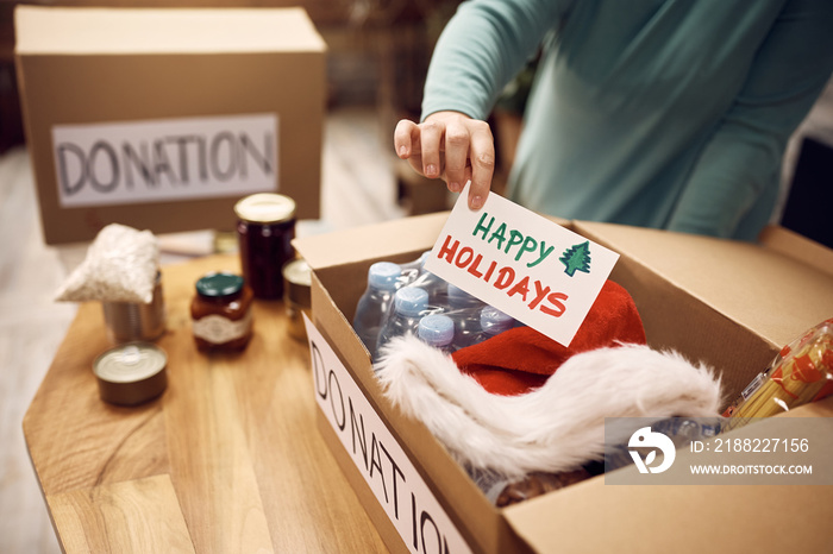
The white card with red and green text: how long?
close to 14.6cm

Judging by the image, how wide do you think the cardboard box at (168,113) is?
Just about 44.9cm.

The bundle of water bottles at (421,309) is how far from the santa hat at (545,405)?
16.3cm

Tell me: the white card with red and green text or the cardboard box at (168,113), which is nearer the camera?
That's the white card with red and green text.

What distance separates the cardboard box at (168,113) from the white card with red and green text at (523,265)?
~73.5cm

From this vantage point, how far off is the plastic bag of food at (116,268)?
I'd say 98.5cm.

